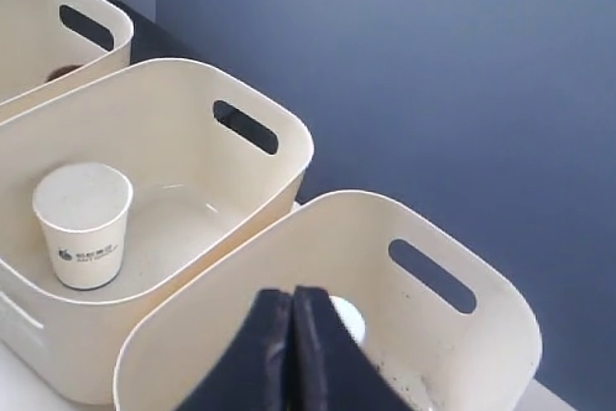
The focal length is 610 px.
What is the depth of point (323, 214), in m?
0.444
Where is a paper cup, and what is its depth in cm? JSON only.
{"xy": [83, 223], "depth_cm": 47.6}
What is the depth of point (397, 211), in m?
0.447
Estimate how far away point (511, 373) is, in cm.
37.7
